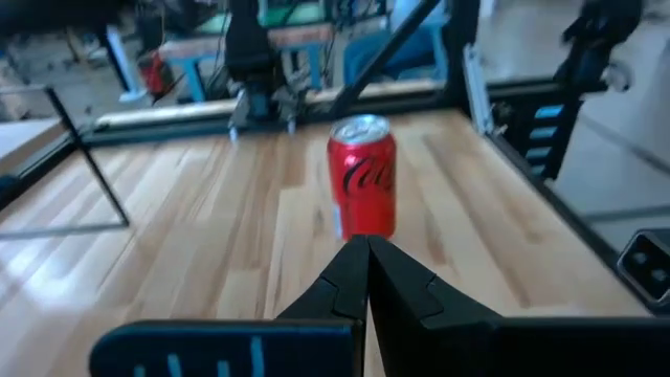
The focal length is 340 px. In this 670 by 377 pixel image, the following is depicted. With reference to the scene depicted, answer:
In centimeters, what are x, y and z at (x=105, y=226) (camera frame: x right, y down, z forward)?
(-29.9, 4.5, 43.3)

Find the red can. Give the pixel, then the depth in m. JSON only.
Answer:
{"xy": [363, 191], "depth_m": 0.314}

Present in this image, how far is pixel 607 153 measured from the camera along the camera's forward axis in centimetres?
202.3

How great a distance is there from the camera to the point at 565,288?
293mm

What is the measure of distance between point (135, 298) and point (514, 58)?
136.80 inches

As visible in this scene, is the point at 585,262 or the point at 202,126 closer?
the point at 585,262

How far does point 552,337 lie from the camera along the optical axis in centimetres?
3.5

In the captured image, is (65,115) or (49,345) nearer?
(49,345)

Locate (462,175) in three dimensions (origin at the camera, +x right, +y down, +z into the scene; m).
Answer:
(0.167, -0.022, 0.453)

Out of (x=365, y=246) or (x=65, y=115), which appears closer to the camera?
(x=365, y=246)

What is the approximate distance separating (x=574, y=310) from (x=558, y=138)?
1.701 ft

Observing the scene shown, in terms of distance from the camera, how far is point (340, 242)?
369 mm

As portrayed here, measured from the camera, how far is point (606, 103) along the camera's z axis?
8.448ft

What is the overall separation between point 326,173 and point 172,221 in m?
0.21

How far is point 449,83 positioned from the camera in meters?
0.61

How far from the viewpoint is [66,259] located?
0.39 m

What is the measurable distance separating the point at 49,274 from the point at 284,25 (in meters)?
1.49

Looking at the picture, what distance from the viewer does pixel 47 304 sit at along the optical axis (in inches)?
13.14
